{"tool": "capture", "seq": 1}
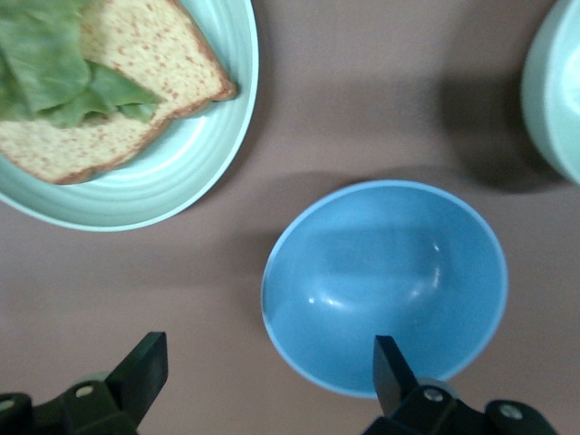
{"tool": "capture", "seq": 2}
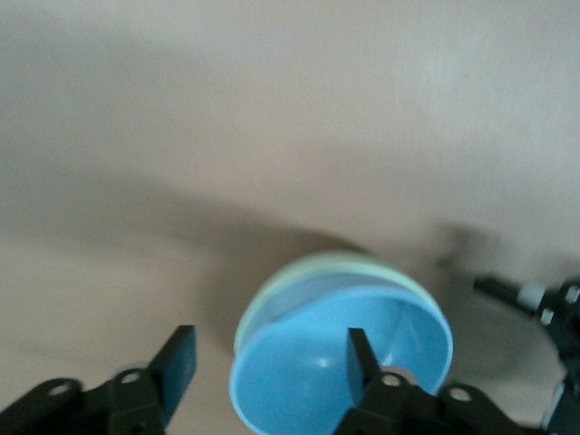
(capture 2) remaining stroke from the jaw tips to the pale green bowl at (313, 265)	6 cm
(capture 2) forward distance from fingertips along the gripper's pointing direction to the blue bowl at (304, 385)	8 cm
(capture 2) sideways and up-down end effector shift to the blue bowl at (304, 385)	2 cm to the right and 6 cm down
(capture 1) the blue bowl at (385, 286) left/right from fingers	7 cm to the right
